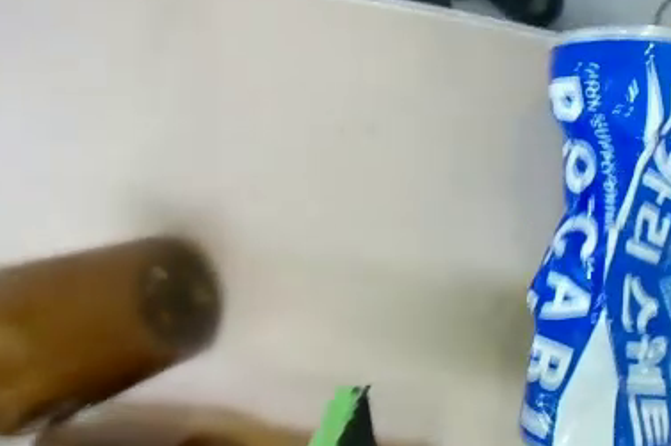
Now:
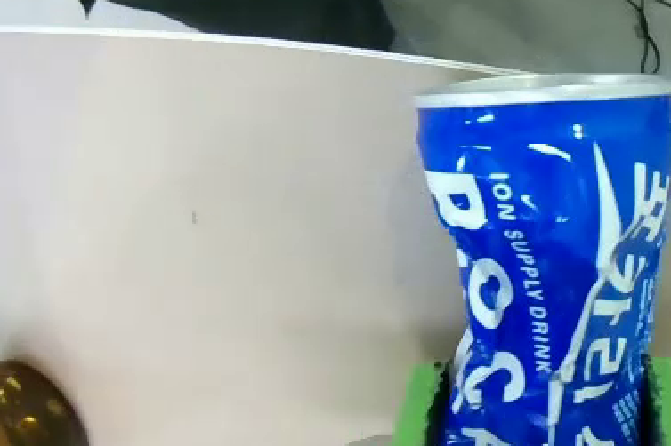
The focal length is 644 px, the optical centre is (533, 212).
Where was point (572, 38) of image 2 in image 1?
hidden
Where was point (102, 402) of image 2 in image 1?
[245, 281]
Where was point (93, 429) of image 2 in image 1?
[229, 306]
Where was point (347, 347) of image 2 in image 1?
[468, 244]
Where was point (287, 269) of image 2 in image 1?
[433, 178]
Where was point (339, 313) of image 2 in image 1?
[466, 216]
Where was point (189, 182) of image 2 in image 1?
[369, 108]
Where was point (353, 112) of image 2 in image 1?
[500, 71]
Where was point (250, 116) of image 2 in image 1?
[425, 65]
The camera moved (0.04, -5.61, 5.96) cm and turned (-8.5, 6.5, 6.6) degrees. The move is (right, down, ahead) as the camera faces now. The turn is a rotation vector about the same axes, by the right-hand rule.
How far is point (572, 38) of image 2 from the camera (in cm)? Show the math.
Match in image 1: hidden, so can't triangulate
Depth ≈ 100.8 cm
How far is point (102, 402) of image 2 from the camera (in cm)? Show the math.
Match in image 1: (245, 281)
Lens distortion: too large to triangulate
Depth ≈ 17.7 cm
